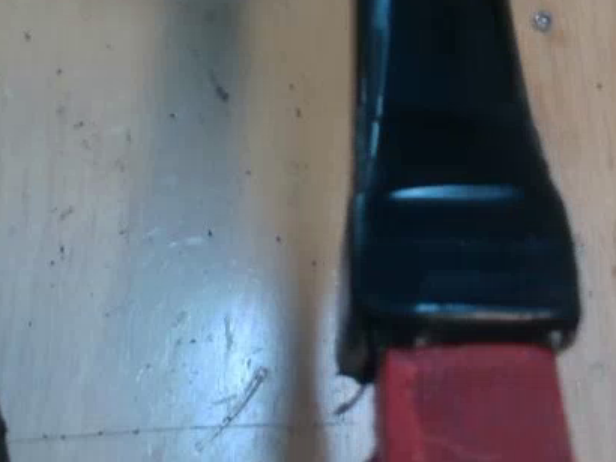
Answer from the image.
Query: Tell me how far into the scene the pale wooden table at pixel (x=50, y=138) sits, measured from the camera. Report lengths in inches.
Result: 10.1
Query: Tell me if the point at (x=259, y=90) is nearer to the camera than 20 inches.
Result: yes
Query: Is the gap between the camera and the point at (x=126, y=96) smaller than 20 inches?
Result: yes
Query: I'm checking: the point at (x=286, y=276) further than 4 inches from the camera?
Result: yes
Query: Give me the depth of the point at (x=588, y=324). Report lengths in inches.
Result: 10.0
Query: Depth estimate for the point at (x=203, y=399), please. Report lengths in inches.
Result: 9.4
Query: The pale wooden table at pixel (x=50, y=138) is how far from the point at (x=126, y=96)? Report lengths in inches.
Result: 1.0
Query: Is the point at (x=60, y=372) less than 4 inches from the camera?
Result: no
